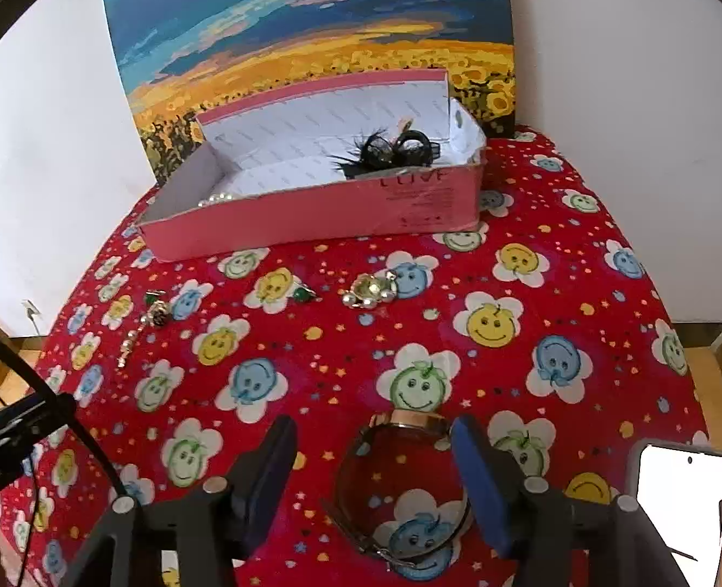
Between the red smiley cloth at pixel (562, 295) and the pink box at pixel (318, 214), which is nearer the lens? Going with the red smiley cloth.
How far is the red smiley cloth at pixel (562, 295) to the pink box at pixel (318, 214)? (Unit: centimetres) I get 16.2 cm.
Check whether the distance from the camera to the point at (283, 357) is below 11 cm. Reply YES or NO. NO
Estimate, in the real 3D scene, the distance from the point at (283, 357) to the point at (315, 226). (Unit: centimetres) 9.6 cm or so.
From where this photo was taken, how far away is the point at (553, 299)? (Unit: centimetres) About 17.0 cm.
